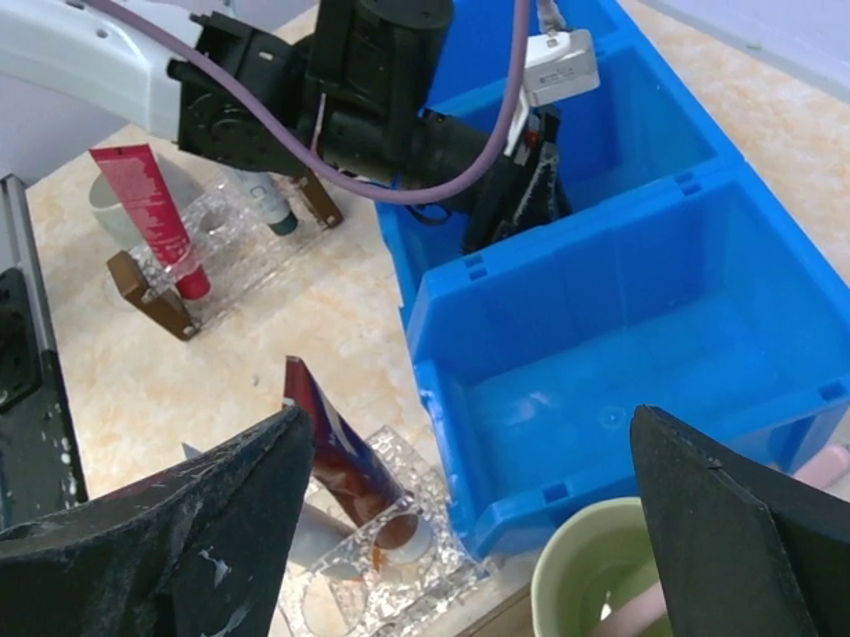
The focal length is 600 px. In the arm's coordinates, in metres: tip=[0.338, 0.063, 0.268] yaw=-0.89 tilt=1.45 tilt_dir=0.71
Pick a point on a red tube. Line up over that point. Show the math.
Red tube: at (129, 166)
Where the gripper would land: (552, 551)
Error right in the picture ~ -0.306 m
Error up in the picture ~ 0.296 m
Picture right, in the arm's axes = (cos(yaw), sin(yaw)) = (cos(-0.89), sin(-0.89)) = (0.629, -0.777)
Picture up, in the arm's axes = (-sin(yaw), cos(yaw)) = (0.777, 0.629)
Move = error right * picture right + error up * picture up = -0.306 * (0.629, -0.777) + 0.296 * (0.777, 0.629) = (0.038, 0.424) m
New position = tip + move = (0.338, 0.063) + (0.038, 0.424) = (0.376, 0.487) m
Length of the move = sqrt(0.038**2 + 0.424**2) = 0.426 m
Already lined up (within 0.02 m)? 0.426 >= 0.02, so no
